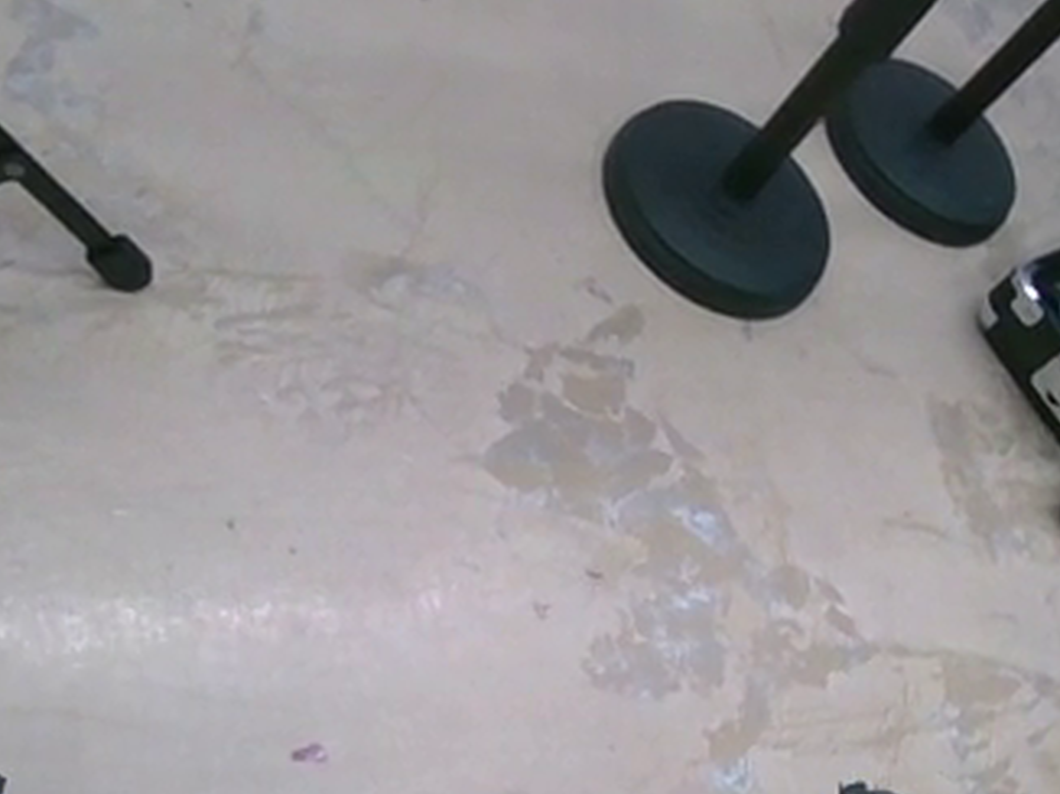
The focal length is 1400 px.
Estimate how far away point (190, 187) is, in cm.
50.5
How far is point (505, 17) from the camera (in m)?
0.62
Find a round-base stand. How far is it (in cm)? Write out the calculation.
Location: (736, 252)
Endpoints: (624, 125), (805, 294)
Apparent size = √((805 − 624)² + (294 − 125)²) = 248 px
True size ≈ 10.6 cm
Depth = focal length × true size / apparent size = 1400 × 10.6 / 248 = 59.8 cm
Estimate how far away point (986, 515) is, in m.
0.61
